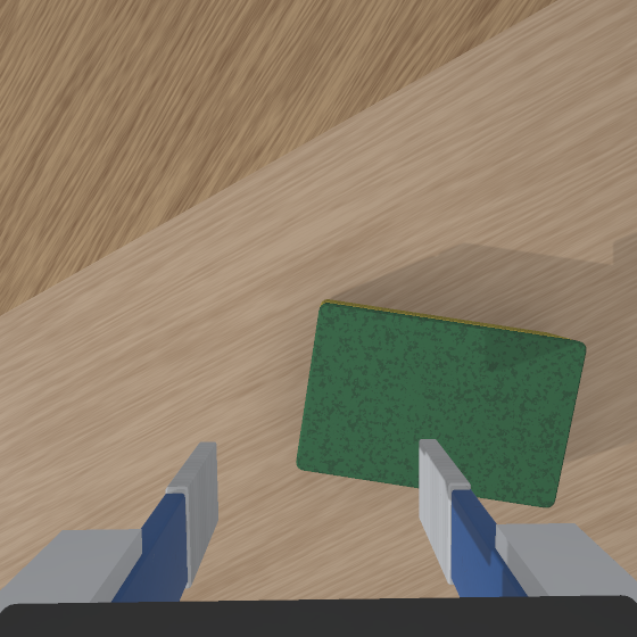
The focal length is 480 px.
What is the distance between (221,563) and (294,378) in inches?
4.03

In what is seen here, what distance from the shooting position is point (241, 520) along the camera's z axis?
9.50 inches

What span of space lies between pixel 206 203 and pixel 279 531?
0.541 feet

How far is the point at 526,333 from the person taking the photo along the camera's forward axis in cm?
19.7

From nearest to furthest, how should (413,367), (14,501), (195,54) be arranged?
1. (413,367)
2. (195,54)
3. (14,501)

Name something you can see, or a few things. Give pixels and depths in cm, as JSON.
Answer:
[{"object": "sponge", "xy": [441, 396], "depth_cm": 20.0}]

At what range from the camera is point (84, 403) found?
237mm

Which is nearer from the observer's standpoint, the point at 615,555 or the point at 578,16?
the point at 578,16

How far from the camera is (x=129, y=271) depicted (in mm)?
231

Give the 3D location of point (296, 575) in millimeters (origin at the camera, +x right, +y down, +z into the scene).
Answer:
(-11, 129, 243)

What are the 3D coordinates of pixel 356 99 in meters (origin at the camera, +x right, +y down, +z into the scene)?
(0.017, -0.100, 0.221)

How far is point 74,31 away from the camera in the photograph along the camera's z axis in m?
0.221

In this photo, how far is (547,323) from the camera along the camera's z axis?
0.749 ft

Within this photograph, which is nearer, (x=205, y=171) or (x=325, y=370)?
(x=325, y=370)

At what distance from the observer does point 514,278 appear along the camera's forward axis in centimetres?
22.7

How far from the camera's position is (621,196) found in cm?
22.2

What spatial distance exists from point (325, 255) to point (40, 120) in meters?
0.147

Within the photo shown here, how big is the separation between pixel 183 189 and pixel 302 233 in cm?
5.9
